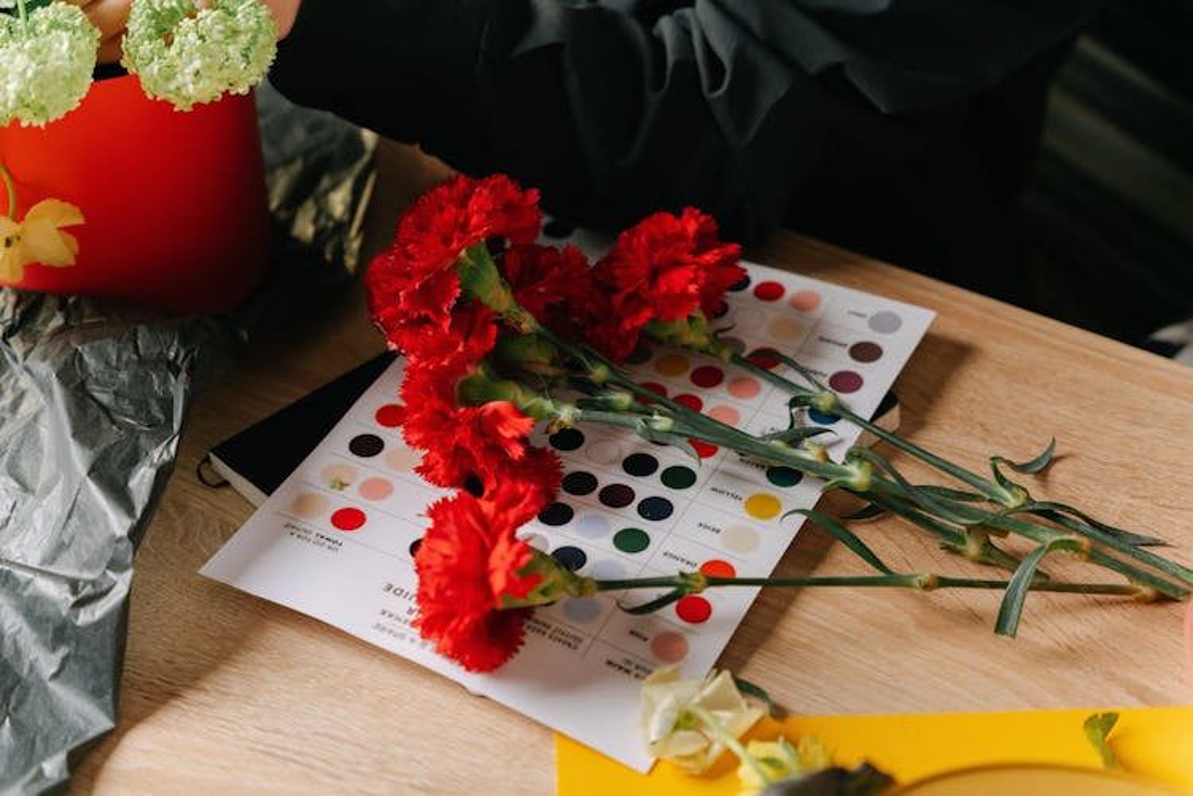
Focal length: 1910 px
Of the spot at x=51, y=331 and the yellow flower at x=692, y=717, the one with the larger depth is the spot at x=51, y=331.
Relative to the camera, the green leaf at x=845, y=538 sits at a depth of 816 millimeters.
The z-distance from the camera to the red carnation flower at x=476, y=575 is 760 millimeters.
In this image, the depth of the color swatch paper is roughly 865 millimeters.
